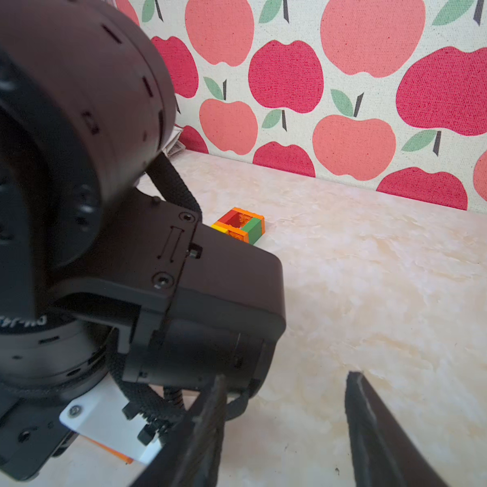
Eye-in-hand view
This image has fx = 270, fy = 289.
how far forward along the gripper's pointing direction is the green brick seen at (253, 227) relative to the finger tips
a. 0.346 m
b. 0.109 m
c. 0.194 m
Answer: a
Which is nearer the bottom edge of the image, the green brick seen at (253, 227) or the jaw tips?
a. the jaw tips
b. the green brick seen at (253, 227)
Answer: a
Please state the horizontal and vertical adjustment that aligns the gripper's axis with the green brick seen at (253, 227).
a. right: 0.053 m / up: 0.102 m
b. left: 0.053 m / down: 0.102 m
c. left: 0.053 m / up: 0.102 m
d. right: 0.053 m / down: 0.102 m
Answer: b
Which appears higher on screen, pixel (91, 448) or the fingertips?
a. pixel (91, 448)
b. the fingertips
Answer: b
